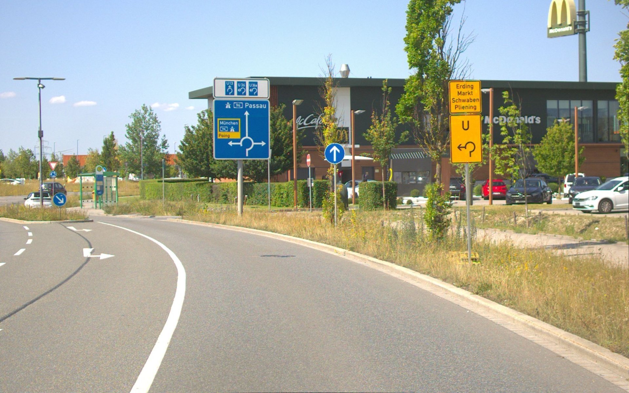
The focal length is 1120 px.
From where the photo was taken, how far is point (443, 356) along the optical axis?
33.3 ft

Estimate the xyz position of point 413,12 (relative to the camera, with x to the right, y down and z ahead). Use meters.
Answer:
(2.04, -3.61, 22.68)

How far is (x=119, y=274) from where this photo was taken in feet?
63.7

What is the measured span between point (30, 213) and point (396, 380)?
4806cm

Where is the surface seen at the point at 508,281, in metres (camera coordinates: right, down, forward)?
(2.69, 1.20, 15.37)

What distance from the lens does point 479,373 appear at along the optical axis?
9.18m

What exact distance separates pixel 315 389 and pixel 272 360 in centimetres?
132

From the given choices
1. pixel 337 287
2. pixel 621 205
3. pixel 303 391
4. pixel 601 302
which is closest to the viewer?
pixel 303 391

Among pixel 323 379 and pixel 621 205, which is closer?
pixel 323 379

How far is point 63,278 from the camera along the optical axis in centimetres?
1873

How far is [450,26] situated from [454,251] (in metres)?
4.45

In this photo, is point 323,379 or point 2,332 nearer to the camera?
point 323,379

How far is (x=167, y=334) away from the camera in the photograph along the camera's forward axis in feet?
37.8

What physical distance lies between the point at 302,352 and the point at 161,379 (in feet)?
6.03

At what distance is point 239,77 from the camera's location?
4875cm

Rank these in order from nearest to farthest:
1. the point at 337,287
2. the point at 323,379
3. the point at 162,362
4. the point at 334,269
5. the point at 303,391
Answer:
the point at 303,391, the point at 323,379, the point at 162,362, the point at 337,287, the point at 334,269

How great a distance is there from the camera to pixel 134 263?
72.1 ft

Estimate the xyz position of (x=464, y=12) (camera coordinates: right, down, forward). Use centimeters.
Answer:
(312, -367, 2301)

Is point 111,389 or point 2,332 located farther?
point 2,332

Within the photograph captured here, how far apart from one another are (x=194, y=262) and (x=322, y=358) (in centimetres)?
1245

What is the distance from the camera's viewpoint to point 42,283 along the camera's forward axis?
58.0 feet

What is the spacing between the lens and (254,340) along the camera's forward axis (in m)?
11.0

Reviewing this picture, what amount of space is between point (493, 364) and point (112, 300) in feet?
21.9
